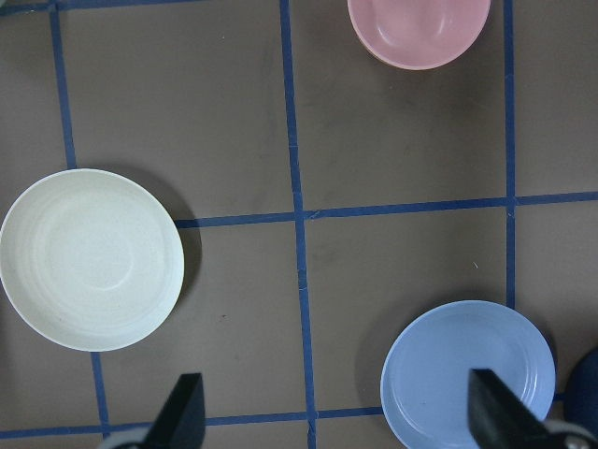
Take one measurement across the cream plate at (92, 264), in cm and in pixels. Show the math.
Real span ~ 20.2 cm
Edge pixels: (92, 169), (92, 350)
Span in pixels = 350 - 169 = 181 px
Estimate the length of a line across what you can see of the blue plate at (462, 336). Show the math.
Real span ~ 19.8 cm
Edge pixels: (383, 408), (544, 340)
Span in pixels = sqrt((544 - 383)**2 + (408 - 340)**2) = 175 px
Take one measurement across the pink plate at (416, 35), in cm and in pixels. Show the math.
Real span ~ 11.6 cm
Edge pixels: (357, 34), (478, 34)
Span in pixels = 478 - 357 = 121 px
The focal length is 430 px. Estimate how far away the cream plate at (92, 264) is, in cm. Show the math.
Depth = focal length * real span / span in pixels = 430 * 20.2 / 181 = 48.0 cm
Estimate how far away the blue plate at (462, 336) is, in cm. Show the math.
Depth = focal length * real span / span in pixels = 430 * 19.8 / 175 = 48.7 cm
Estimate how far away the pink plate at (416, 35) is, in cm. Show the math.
Depth = focal length * real span / span in pixels = 430 * 11.6 / 121 = 41.2 cm
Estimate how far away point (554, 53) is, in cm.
46.8
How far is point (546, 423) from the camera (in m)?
0.52
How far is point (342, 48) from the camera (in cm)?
46.5
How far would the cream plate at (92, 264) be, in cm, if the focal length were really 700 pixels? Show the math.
Depth = focal length * real span / span in pixels = 700 * 20.2 / 181 = 78.1 cm
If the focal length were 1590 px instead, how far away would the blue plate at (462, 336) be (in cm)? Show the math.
Depth = focal length * real span / span in pixels = 1590 * 19.8 / 175 = 179.9 cm
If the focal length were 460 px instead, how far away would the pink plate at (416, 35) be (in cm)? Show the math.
Depth = focal length * real span / span in pixels = 460 * 11.6 / 121 = 44.1 cm
